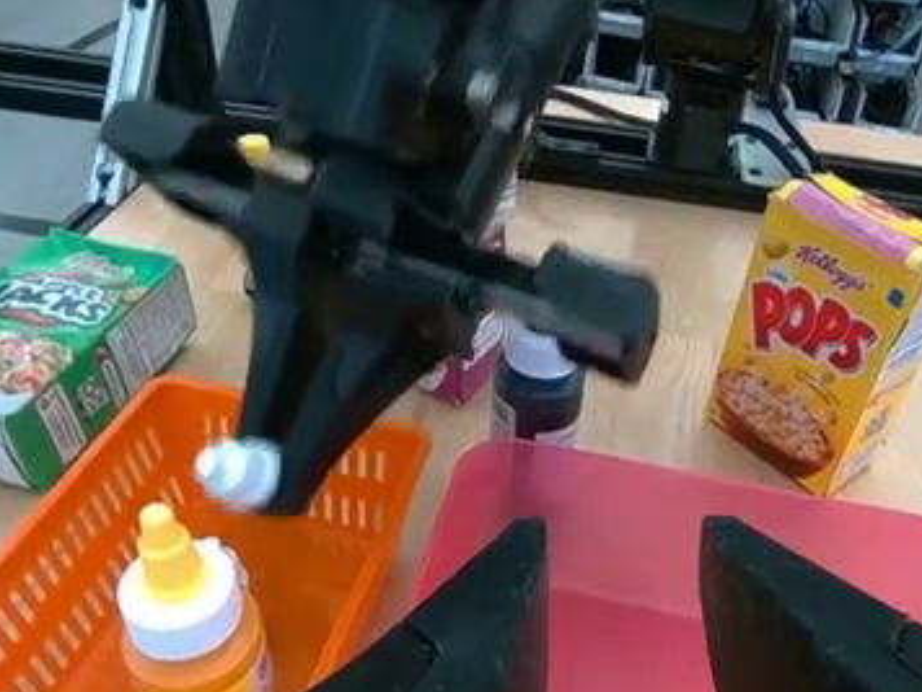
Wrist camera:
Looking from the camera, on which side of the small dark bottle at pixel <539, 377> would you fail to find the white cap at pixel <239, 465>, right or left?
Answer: right
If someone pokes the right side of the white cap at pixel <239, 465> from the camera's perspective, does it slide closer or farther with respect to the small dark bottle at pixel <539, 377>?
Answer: farther
